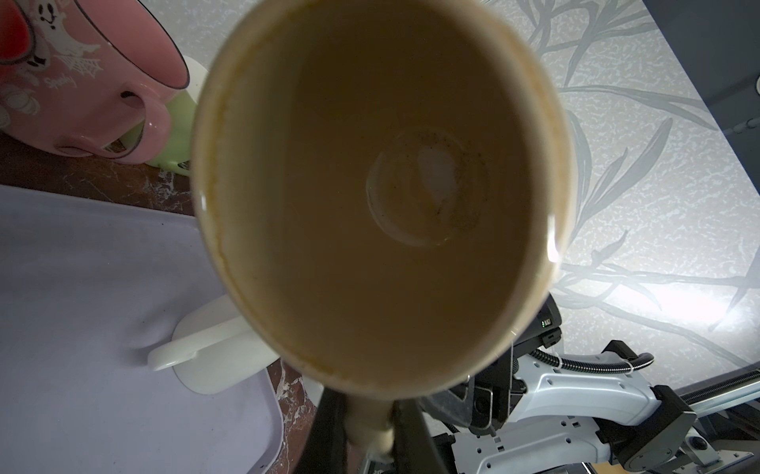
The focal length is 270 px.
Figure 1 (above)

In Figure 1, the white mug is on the left.
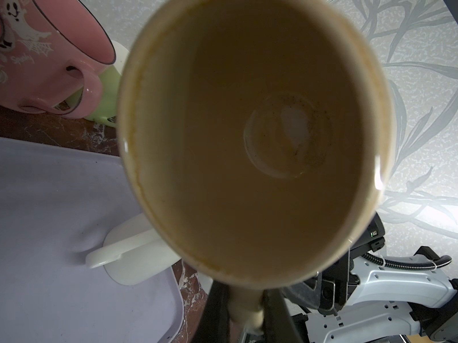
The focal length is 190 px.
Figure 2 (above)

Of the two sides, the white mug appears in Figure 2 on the left.
